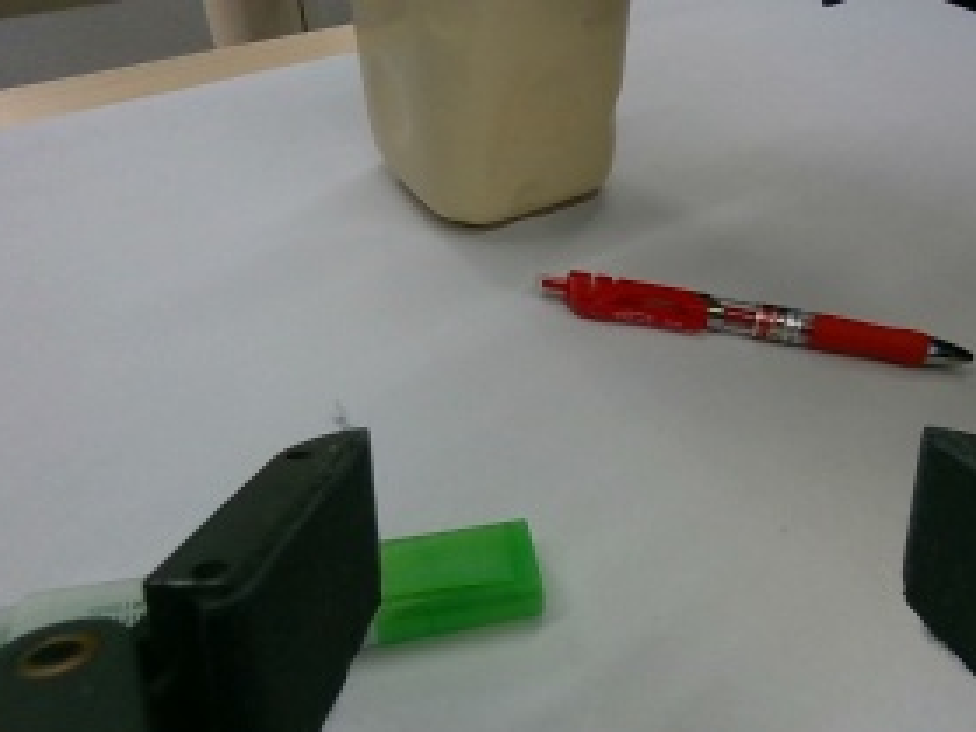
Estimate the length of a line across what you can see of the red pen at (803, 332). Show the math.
Physical size ≈ 14.5 cm
Edges: (545, 287), (966, 361)
Apparent size = sqrt((966 - 545)^2 + (361 - 287)^2) = 427 px
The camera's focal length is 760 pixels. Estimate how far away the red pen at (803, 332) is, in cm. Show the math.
Distance = focal length * physical size / apparent size = 760 * 14.5 / 427 = 25.8 cm
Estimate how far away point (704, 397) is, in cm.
24.4
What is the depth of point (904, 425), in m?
0.24
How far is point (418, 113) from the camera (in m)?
0.27
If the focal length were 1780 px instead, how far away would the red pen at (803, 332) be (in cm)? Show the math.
Distance = focal length * physical size / apparent size = 1780 * 14.5 / 427 = 60.4 cm
